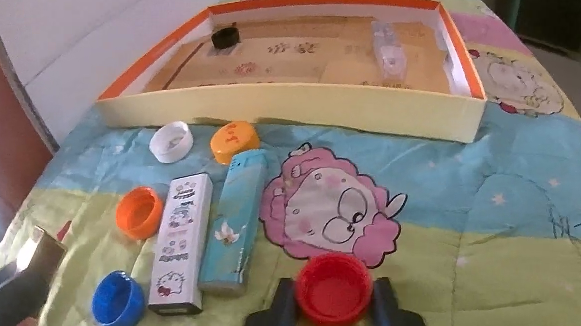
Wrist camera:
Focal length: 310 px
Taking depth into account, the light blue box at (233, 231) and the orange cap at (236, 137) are 0.066 m apart.
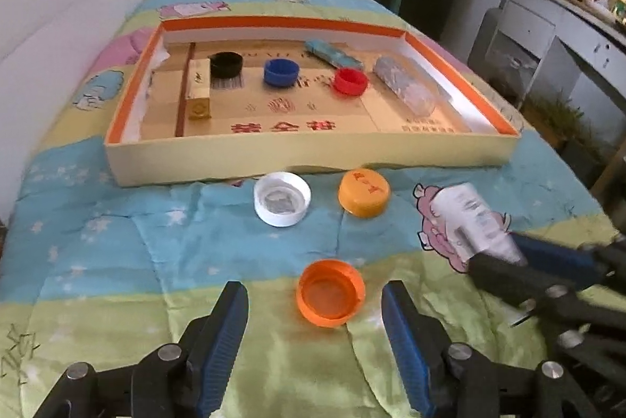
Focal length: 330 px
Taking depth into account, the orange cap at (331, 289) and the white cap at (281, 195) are 0.061 m apart.
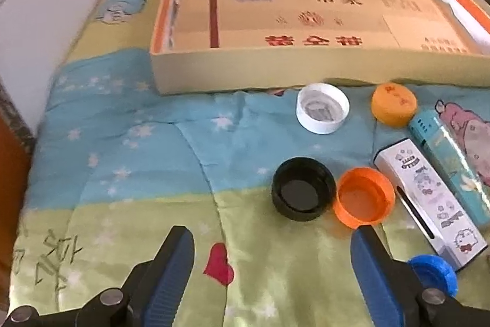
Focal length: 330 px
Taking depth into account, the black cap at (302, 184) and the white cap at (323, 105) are 0.058 m apart.
